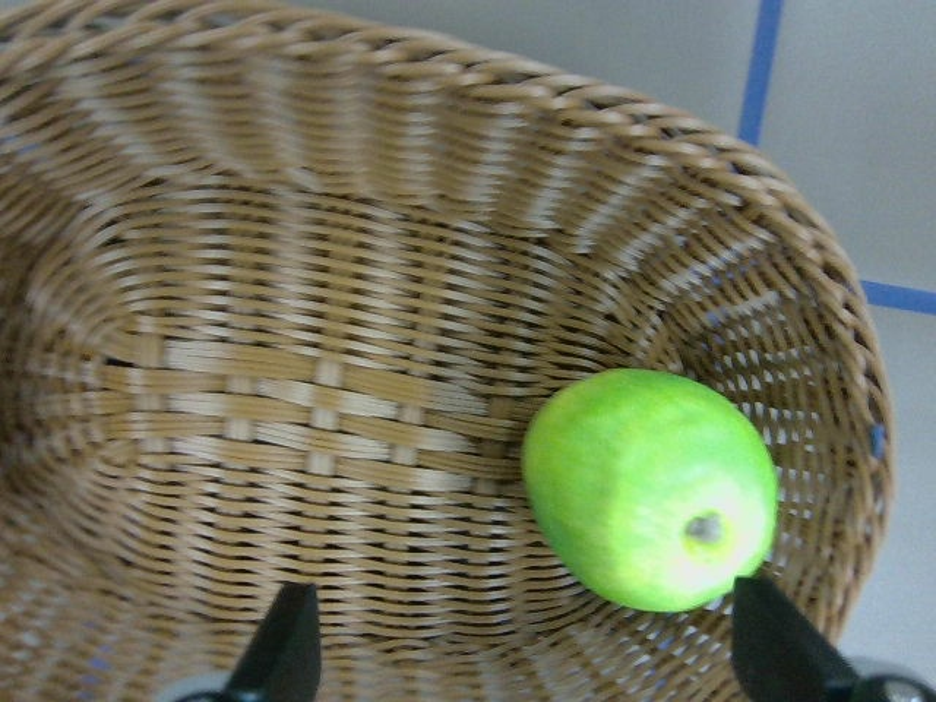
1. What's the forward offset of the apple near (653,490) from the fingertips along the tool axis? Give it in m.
About 0.053m along the axis.
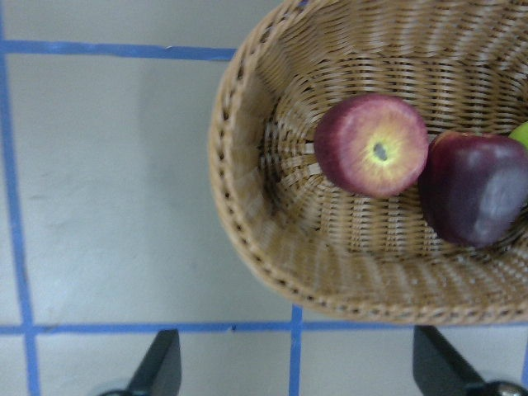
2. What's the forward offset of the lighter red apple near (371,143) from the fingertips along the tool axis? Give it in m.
About 0.102m along the axis.
